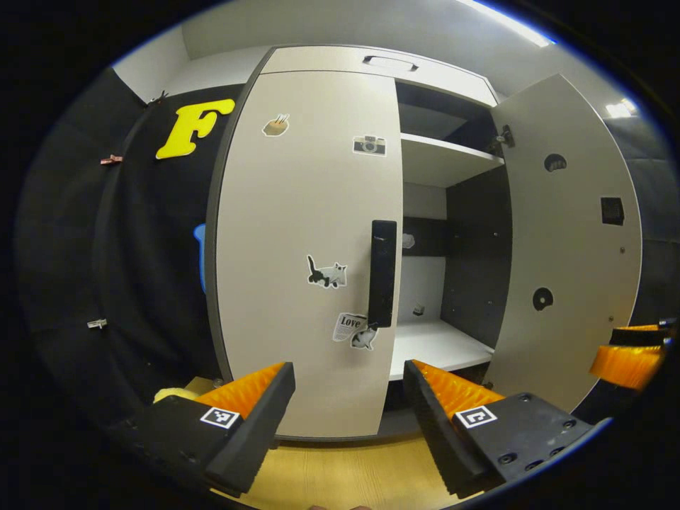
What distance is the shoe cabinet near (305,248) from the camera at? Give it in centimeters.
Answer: 28.0 centimeters
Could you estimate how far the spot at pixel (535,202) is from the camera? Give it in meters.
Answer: 0.262 meters
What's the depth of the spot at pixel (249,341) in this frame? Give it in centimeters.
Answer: 28.1 centimeters
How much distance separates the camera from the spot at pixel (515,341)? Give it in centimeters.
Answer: 29.4 centimeters
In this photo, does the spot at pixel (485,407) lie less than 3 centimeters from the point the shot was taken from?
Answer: no
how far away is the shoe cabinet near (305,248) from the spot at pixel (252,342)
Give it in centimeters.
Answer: 17.0 centimeters
